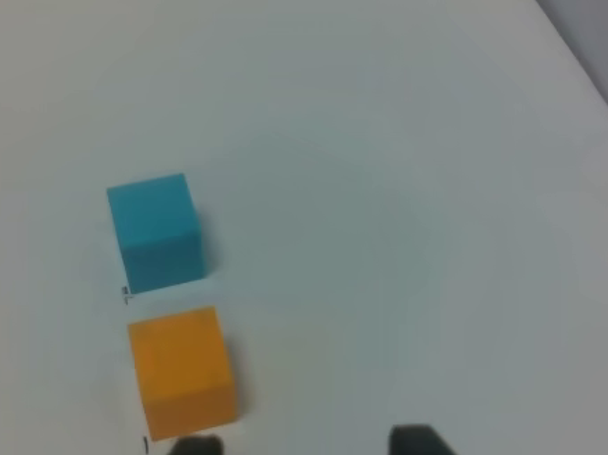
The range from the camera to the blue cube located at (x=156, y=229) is 0.415 m.
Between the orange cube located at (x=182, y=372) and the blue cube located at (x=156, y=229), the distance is 0.083 m.
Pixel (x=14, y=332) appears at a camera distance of 0.424 m.
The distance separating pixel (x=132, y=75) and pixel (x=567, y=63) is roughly 0.291 m.
